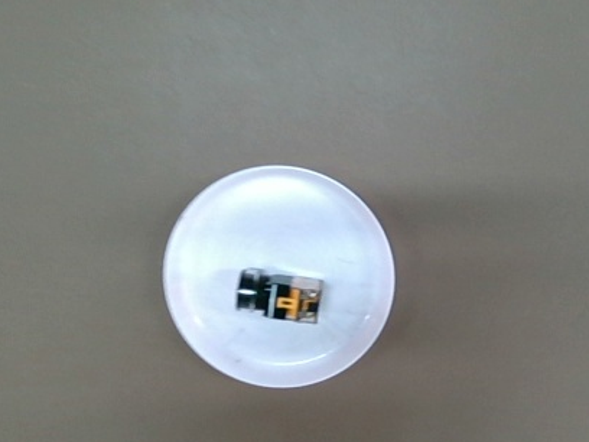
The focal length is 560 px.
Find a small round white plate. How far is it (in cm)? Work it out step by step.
Location: (277, 220)
Edge pixels: (163, 276), (393, 276)
Size in pixels = 393 - 163 = 230 px
True size: about 18.6 cm
Depth = focal length * true size / size in pixels = 560 * 18.6 / 230 = 45.3 cm
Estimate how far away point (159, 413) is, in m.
0.505
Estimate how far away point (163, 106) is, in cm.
43.1
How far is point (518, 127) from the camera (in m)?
0.434
